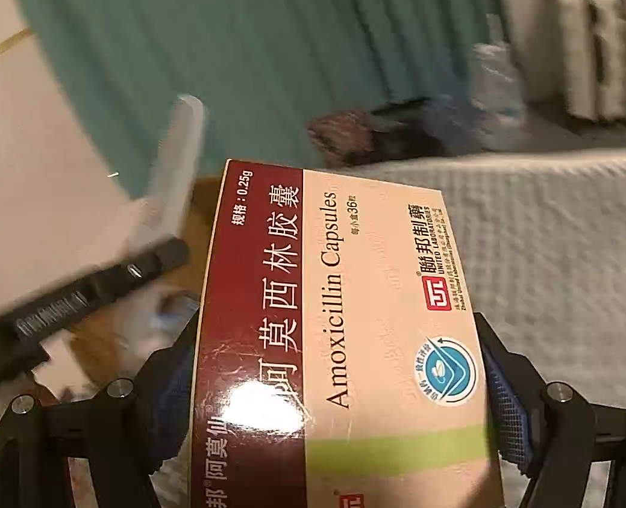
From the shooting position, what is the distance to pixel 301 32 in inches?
59.89

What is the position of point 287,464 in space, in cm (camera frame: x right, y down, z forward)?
(-0.7, 5.0, 7.8)

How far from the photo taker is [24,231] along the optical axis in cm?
62.7

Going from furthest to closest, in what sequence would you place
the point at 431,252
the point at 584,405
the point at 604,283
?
the point at 604,283 → the point at 431,252 → the point at 584,405

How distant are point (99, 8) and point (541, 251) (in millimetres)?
1117

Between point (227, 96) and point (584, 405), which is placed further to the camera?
point (227, 96)

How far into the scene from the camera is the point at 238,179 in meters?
0.119

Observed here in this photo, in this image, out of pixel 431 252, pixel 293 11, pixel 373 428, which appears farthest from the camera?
pixel 293 11

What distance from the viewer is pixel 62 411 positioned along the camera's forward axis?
0.071 meters

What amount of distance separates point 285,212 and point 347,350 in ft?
0.154

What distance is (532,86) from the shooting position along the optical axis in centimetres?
152.2

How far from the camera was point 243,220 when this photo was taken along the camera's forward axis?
112 mm

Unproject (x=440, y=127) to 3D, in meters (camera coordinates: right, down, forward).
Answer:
(0.548, -0.541, 1.478)

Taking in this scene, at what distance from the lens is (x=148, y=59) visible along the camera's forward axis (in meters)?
0.880

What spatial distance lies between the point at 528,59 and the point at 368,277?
194.8 centimetres

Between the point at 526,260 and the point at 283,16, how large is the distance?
1.540m

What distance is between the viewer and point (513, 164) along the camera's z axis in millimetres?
409

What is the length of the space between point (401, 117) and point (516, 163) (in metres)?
1.609

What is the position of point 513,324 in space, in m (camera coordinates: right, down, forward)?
(0.177, 0.068, 0.296)

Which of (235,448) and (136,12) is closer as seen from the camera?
(235,448)

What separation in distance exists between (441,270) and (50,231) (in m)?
0.849

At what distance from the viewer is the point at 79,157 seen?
729 millimetres

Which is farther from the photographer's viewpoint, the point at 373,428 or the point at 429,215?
the point at 429,215
